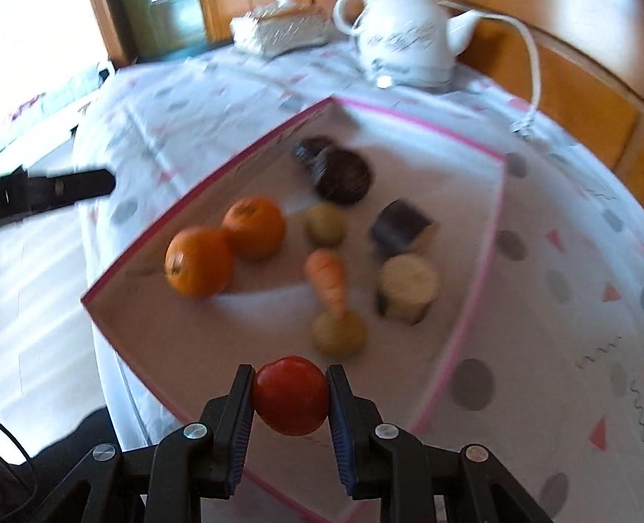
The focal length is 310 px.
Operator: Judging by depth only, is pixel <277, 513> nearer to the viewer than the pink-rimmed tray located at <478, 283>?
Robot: yes
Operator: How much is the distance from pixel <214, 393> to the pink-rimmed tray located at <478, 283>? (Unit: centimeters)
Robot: 15.3
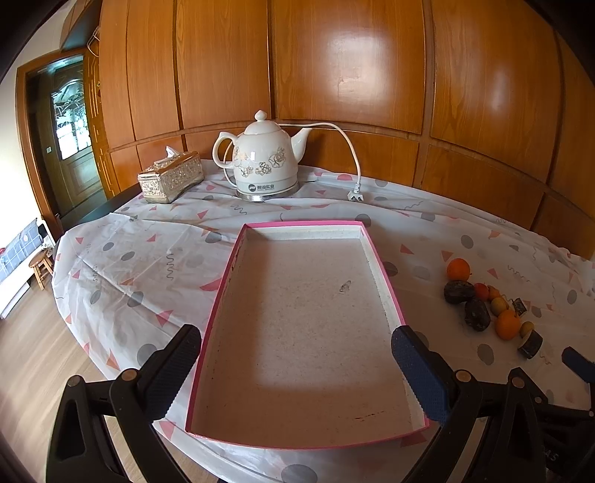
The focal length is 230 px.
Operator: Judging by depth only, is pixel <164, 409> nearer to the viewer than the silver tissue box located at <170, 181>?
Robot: yes
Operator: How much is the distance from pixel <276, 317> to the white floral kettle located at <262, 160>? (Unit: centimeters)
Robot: 33.0
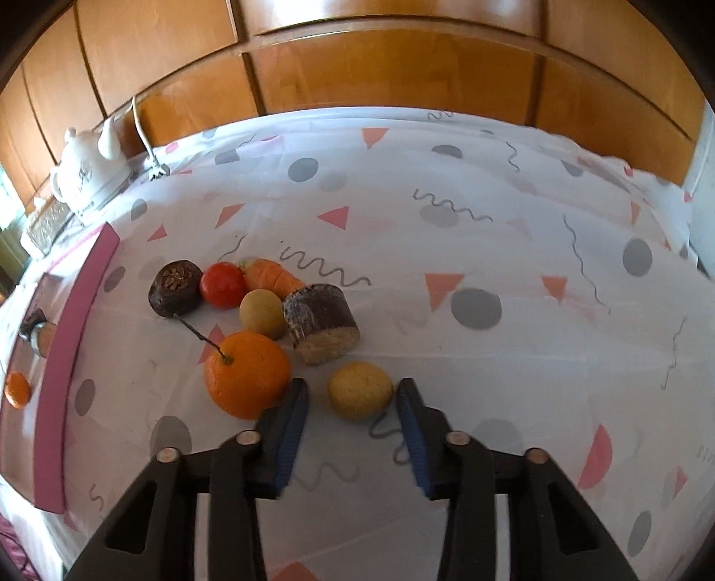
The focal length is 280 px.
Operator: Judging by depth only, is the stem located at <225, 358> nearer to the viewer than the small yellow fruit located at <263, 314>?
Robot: yes
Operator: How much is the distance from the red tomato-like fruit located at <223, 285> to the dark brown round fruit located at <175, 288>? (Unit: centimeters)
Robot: 3.7
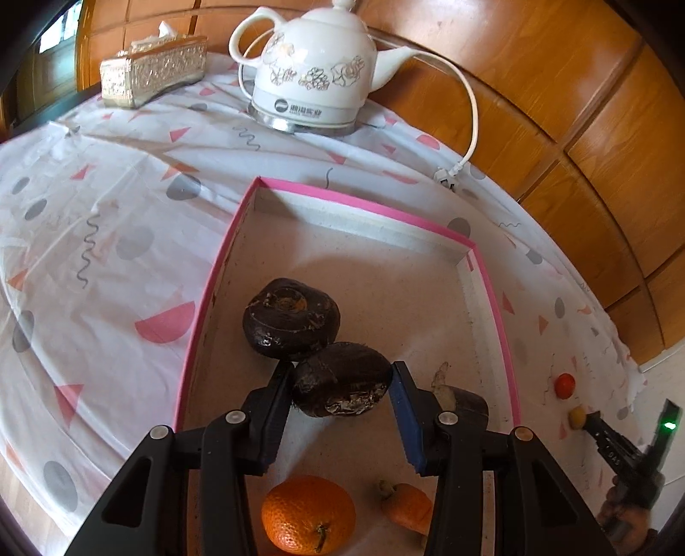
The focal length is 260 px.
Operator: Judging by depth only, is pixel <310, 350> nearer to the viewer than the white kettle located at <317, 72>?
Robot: yes
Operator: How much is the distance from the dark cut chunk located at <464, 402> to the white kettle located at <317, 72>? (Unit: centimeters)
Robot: 31.7
